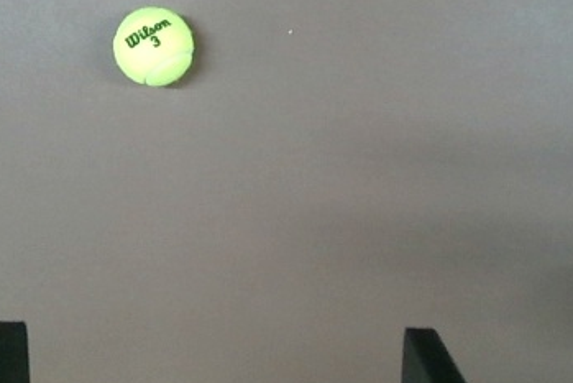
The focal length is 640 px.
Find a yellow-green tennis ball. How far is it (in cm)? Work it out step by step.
Position in the image: (155, 36)
Endpoints: (153, 7), (153, 86)
Span in the image = 86 − 7 = 79 px
Real span ≈ 6.7 cm
Depth = focal length × real span ÷ span in the image = 640 × 6.7 ÷ 79 = 54.3 cm
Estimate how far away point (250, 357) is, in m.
0.619
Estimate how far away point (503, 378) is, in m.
0.621
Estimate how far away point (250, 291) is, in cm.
61.3
